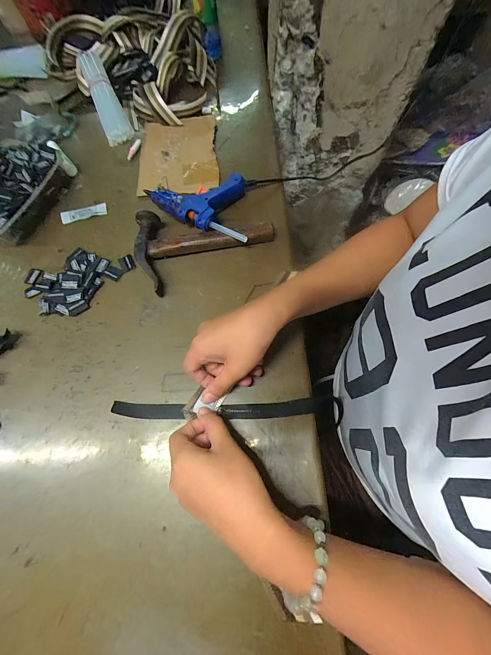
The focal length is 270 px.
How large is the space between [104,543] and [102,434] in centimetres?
9.9

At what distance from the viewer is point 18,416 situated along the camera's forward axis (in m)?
0.304

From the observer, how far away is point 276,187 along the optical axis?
1.314 ft

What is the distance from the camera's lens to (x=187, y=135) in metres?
0.455

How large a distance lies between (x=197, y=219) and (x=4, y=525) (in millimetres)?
395

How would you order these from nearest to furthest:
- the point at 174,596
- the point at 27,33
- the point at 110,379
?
the point at 174,596 < the point at 110,379 < the point at 27,33

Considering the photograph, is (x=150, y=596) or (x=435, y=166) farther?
(x=435, y=166)

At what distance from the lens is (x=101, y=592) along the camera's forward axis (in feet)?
0.803

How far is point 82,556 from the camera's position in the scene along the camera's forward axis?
256 millimetres

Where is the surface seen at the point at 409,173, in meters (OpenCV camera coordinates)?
(0.397, -0.373, 0.652)

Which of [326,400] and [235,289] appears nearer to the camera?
[235,289]

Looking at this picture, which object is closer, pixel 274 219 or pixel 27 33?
pixel 274 219

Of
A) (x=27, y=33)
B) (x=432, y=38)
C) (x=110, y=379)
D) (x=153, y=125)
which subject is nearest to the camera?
(x=110, y=379)

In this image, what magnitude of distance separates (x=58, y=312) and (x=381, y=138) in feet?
1.918

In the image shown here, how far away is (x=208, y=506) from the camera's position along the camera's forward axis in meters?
0.199

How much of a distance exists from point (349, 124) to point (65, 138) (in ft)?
1.622

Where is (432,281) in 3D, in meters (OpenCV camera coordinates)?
(0.131, -0.032, 0.189)

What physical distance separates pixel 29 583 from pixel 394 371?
14.81 inches

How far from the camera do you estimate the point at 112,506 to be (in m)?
0.270

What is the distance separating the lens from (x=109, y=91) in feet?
1.551

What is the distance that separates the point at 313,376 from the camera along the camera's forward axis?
447 millimetres

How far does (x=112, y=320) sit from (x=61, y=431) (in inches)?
5.32

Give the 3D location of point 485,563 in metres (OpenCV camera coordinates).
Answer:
(0.122, 0.120, 0.137)
